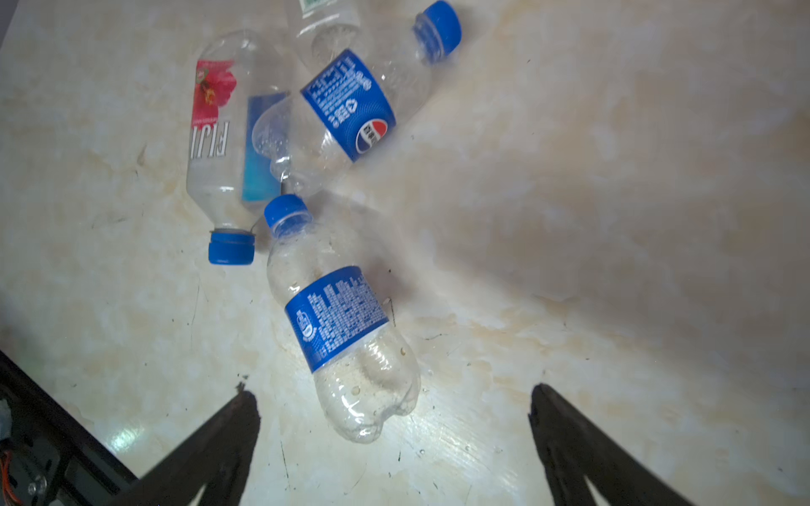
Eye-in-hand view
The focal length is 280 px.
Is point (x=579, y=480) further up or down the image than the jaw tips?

down

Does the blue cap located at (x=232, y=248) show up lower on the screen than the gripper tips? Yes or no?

no

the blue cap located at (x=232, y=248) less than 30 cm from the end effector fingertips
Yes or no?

yes

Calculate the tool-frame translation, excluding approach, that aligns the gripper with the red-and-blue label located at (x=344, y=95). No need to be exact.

3 cm left and 8 cm up

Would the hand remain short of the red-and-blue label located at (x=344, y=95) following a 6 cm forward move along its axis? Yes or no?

yes

